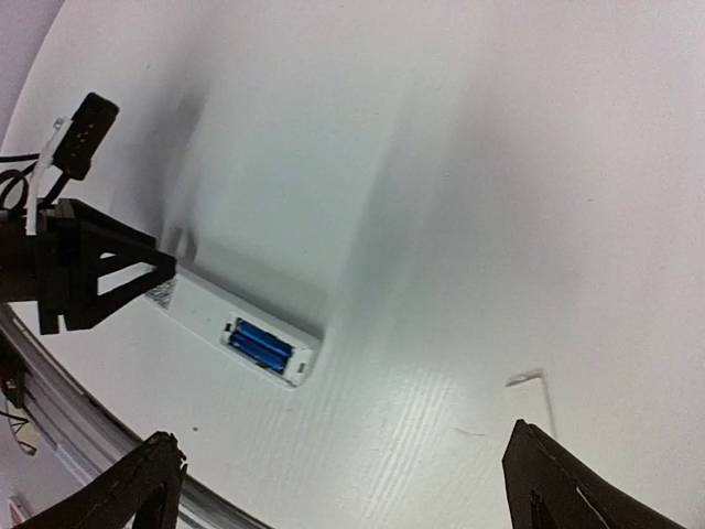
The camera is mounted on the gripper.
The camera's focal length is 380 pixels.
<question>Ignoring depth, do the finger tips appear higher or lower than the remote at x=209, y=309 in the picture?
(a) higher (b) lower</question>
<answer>b</answer>
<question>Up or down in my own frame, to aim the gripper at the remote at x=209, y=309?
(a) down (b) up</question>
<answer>a</answer>
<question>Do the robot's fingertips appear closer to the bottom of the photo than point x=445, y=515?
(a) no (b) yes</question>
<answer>a</answer>
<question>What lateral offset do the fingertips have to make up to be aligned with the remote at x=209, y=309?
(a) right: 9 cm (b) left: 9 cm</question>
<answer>b</answer>
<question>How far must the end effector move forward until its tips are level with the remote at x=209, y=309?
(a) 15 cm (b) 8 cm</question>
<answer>a</answer>
